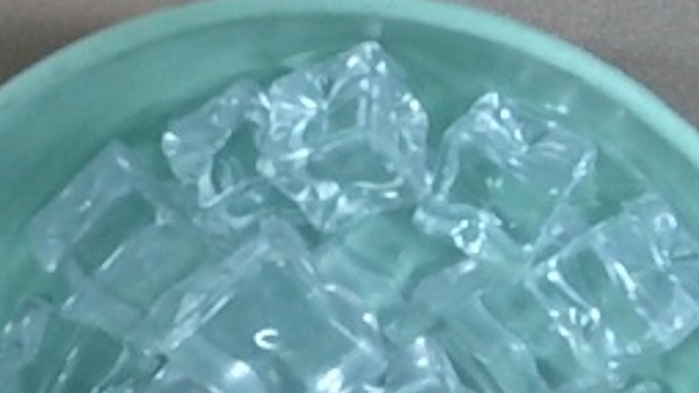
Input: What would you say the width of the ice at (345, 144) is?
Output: 2.4 centimetres
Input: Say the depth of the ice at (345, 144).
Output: 15.0 centimetres
